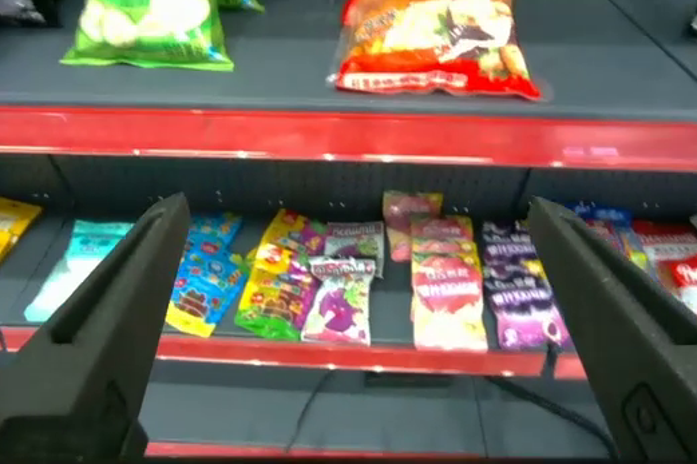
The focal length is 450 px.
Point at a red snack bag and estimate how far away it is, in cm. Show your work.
Pixel: (431, 35)
Opposite edges: (346, 34), (515, 40)
Apparent size = sqrt((515 - 346)^2 + (40 - 34)^2) = 169 px
Real size ≈ 14.8 cm
Depth = focal length * real size / apparent size = 450 * 14.8 / 169 = 39.4 cm
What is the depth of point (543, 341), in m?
0.678
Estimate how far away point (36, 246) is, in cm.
81.7
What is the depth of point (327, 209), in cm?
87.5
